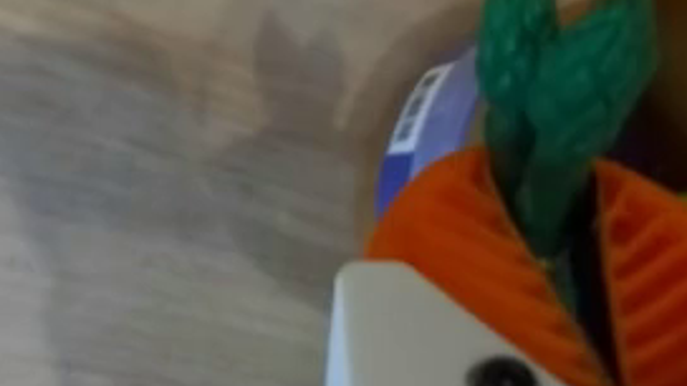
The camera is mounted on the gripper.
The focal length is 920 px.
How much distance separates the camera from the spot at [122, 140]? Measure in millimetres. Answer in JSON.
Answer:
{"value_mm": 291}
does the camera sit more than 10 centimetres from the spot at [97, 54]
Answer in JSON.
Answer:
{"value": true}
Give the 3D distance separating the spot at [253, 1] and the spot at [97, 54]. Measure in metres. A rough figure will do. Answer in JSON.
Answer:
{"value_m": 0.06}
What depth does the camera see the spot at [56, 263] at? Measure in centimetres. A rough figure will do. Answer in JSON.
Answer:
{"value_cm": 28}
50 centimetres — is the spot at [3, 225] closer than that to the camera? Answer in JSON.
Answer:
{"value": true}
